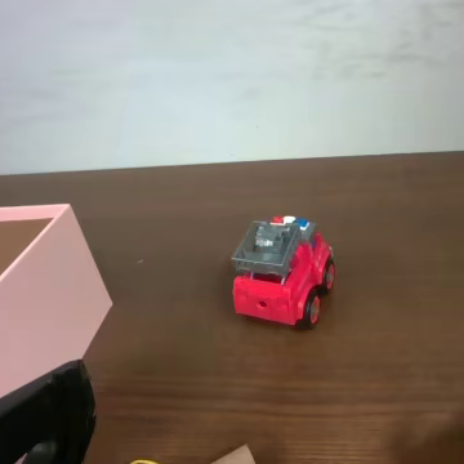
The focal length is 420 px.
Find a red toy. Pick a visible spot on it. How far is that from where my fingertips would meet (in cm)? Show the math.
Where the fingertips would meet: pixel (293, 384), depth ≈ 9.5 cm
Red toy: pixel (285, 259), depth ≈ 29.8 cm
Ahead = object depth - fingertip depth = 29.8 - 9.5 = 20.3 cm
Right of the fingertips ≈ -0.6 cm
Down from the fingertips ≈ -1.4 cm
Total distance = sqrt(ahead^2 + right^2 + down^2) = sqrt(20.3^2 + (-0.6)^2 + (-1.4)^2) = 20.4 cm
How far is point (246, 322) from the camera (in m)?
0.344
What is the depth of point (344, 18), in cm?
51.6
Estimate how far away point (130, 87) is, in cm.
57.2
